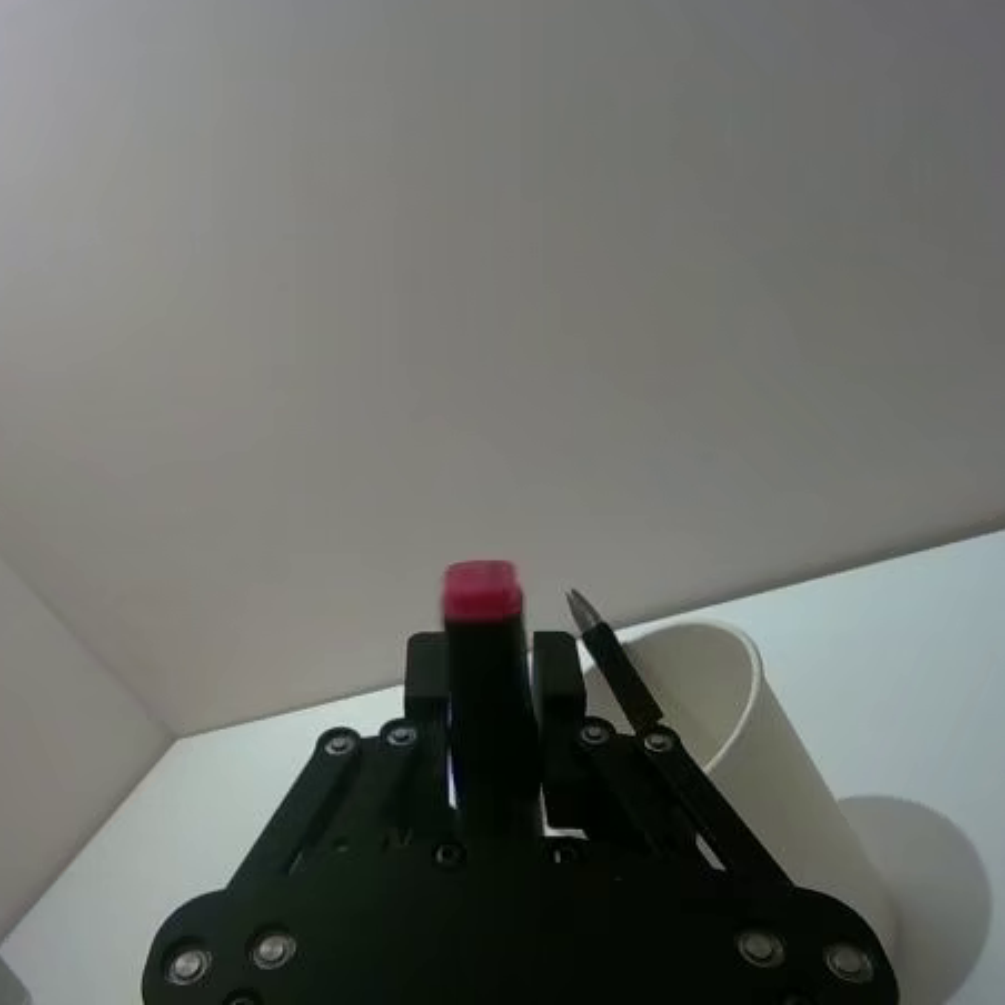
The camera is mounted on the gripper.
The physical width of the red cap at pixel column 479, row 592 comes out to 13 millimeters.
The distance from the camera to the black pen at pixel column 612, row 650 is 314 millimeters.
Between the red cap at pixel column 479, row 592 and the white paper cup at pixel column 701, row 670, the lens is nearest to the red cap.
